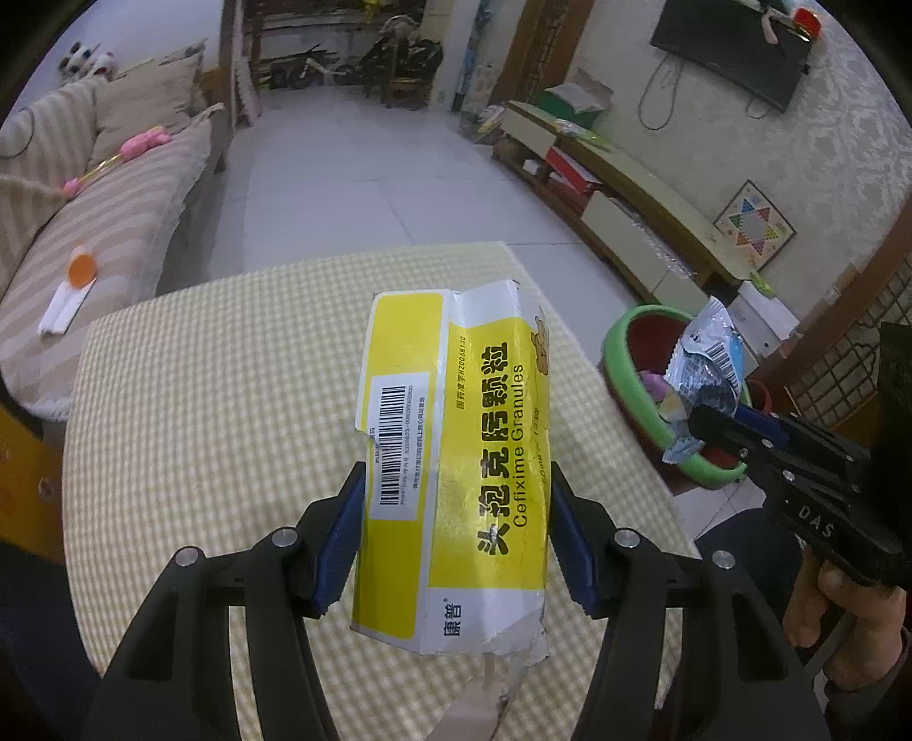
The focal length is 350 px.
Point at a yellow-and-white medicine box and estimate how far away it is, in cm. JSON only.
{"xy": [456, 456], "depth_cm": 9.5}
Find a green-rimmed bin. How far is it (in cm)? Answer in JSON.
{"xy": [627, 331], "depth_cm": 36.6}
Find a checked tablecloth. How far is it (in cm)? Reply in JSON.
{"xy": [228, 399], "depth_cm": 23.7}
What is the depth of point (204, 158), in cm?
73.3
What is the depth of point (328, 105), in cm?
212.4
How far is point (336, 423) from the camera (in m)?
0.252
